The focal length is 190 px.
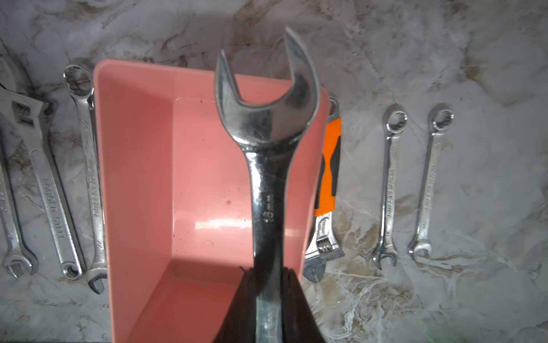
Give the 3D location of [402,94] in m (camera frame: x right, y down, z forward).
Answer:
(0.141, -0.075, 0.204)

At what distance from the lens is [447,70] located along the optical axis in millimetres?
198

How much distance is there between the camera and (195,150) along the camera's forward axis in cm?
21.2

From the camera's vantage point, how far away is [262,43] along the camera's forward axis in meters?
0.196

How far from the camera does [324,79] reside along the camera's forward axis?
20.2 centimetres

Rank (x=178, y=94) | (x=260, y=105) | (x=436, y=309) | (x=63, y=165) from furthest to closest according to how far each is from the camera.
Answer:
(x=436, y=309), (x=63, y=165), (x=178, y=94), (x=260, y=105)

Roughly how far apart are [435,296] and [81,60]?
494 mm

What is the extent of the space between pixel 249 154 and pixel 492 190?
1.009 ft

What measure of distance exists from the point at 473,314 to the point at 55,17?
0.589 m

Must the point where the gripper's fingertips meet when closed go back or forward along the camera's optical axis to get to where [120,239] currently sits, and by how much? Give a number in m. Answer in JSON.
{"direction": "forward", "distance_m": 0.073}

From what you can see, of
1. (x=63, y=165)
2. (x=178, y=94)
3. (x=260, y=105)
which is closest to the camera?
(x=260, y=105)

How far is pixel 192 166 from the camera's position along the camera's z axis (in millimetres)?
215

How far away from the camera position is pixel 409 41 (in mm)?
194

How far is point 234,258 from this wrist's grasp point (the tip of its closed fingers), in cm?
15.7

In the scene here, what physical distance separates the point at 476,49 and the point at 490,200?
15.8 cm

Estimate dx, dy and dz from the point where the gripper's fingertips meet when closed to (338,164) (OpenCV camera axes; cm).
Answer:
(7.4, -5.7, 11.4)

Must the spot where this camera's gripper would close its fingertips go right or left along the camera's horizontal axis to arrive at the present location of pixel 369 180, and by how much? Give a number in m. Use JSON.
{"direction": "right", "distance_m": 0.115}

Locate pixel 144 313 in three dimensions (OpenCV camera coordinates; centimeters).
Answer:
(-13.7, 14.5, 20.9)

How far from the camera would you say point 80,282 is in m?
0.257

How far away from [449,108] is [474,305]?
245 mm

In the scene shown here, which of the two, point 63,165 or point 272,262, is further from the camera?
point 63,165

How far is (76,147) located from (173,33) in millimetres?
164

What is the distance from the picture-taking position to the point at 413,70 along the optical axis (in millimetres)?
199

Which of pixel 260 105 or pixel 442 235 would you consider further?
pixel 442 235

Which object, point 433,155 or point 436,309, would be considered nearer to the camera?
point 433,155

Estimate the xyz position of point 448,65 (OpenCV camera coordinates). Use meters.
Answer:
(0.184, -0.100, 0.197)

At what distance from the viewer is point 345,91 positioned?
0.204 m
